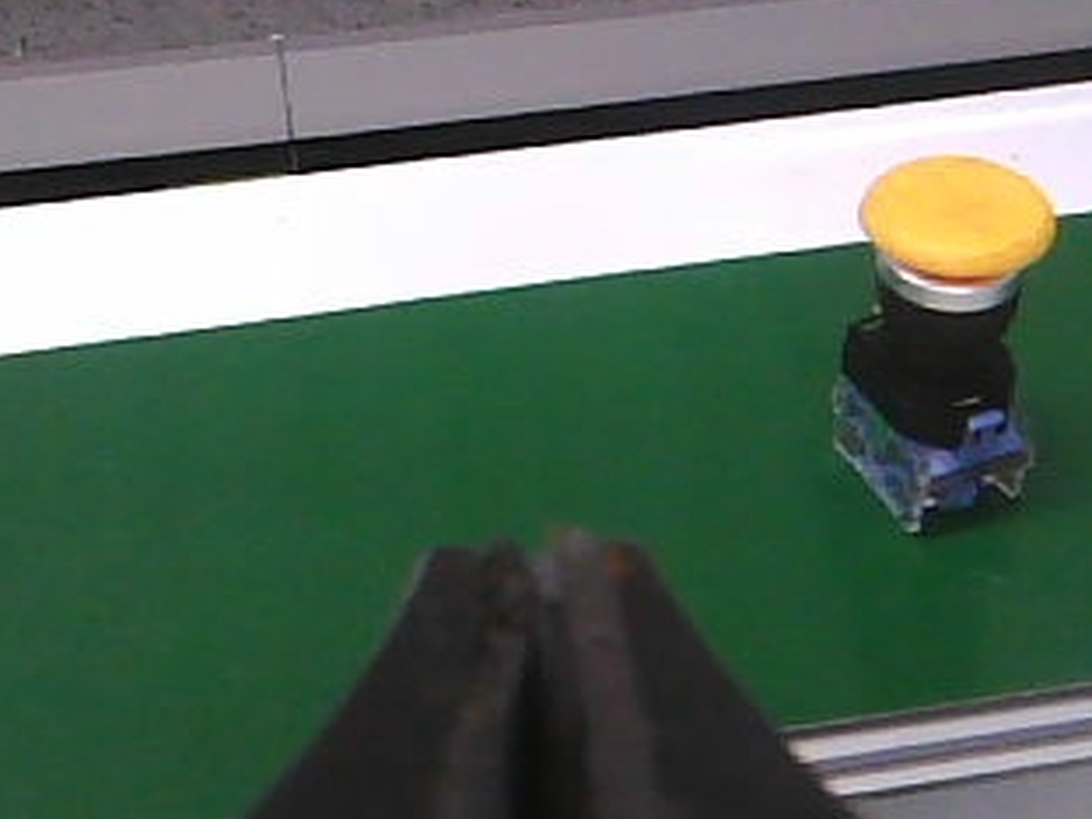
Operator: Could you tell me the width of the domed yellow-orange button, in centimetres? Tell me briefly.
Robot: 3.6 cm
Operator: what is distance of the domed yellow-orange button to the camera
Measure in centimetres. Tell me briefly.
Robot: Depth: 33.4 cm.
